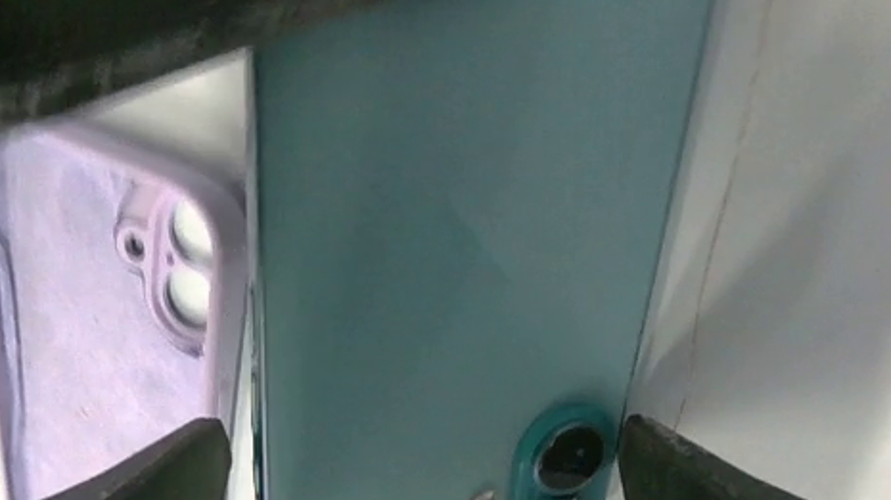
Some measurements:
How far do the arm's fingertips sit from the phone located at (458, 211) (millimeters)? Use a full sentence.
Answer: Measured from the fingertips, the phone located at (458, 211) is 46 mm away.
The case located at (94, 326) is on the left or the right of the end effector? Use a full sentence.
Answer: Compared with the jaws, the case located at (94, 326) is off to the left.
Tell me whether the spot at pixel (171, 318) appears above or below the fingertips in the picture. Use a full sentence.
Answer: In the picture, the spot at pixel (171, 318) is above the fingertips.
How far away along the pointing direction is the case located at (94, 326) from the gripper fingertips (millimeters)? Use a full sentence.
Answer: The remaining forward travel before the fingers are even with the case located at (94, 326) is 53 mm.
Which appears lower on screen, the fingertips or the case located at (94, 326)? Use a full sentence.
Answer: The fingertips are lower in the picture.
